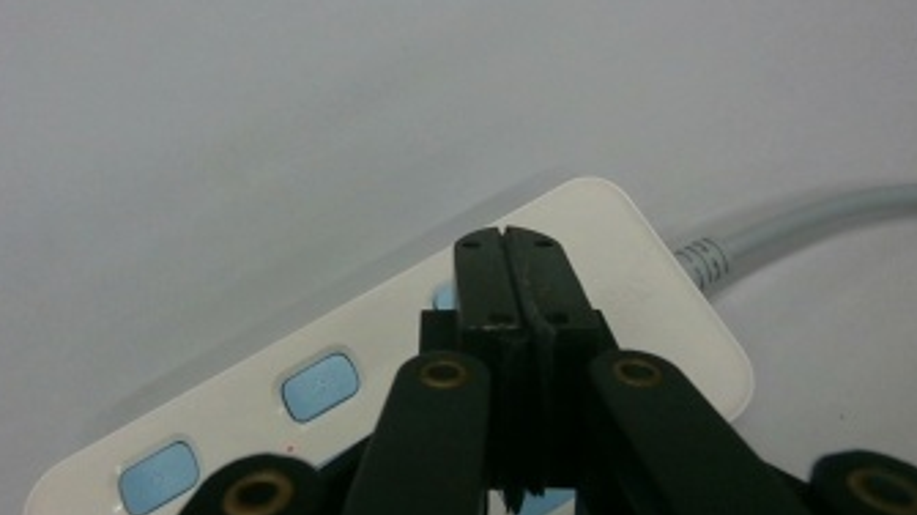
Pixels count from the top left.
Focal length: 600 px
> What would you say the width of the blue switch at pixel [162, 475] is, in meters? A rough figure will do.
Probably around 0.01 m.
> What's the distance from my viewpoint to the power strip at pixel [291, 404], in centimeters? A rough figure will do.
Depth: 14 cm.
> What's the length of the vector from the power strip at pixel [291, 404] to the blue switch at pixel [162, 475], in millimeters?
About 33 mm.
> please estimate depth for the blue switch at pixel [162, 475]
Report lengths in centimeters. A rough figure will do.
Looks like 14 cm.
